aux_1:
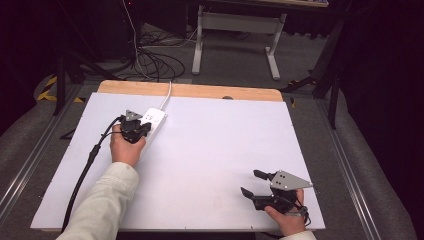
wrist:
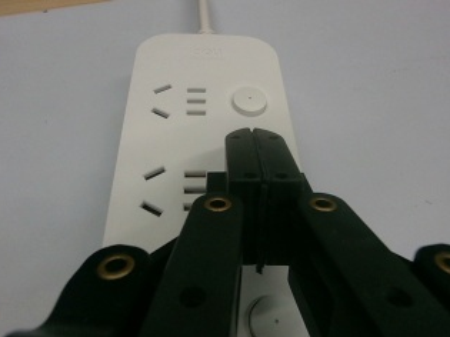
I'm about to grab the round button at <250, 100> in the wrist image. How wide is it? I'd estimate 0.014 m.
